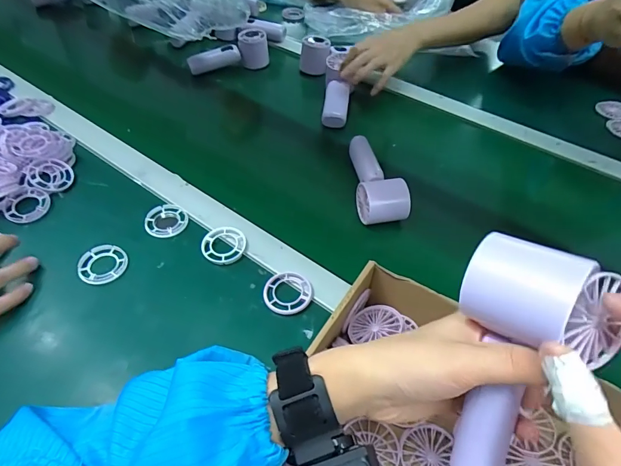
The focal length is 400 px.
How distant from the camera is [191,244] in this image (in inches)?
19.72

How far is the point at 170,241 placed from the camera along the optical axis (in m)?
0.507

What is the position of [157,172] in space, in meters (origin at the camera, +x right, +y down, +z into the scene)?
(-0.224, -0.088, 0.592)

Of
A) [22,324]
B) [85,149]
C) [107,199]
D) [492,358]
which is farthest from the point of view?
[85,149]

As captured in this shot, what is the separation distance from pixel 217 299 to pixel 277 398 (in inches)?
8.86

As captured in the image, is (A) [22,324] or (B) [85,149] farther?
(B) [85,149]

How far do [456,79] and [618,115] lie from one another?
303 mm

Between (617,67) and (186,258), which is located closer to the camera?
(186,258)

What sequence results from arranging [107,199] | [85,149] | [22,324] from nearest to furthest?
[22,324]
[107,199]
[85,149]

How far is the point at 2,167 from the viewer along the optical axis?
565 mm

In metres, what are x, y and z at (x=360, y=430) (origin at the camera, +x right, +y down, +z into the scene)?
(0.044, 0.174, 0.354)

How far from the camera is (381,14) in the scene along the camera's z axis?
858 millimetres

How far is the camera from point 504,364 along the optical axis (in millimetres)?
212

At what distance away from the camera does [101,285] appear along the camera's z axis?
45.8cm

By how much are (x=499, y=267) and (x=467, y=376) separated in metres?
0.062

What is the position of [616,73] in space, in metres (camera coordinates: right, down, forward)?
(0.559, -0.290, 0.734)

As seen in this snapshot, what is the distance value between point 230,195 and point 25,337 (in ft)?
0.965

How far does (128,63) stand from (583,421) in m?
1.893

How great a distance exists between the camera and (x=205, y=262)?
1.571 ft

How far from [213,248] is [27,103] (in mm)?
503

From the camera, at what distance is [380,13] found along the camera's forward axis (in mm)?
863

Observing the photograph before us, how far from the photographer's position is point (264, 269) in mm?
476

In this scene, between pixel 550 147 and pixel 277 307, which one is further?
pixel 550 147
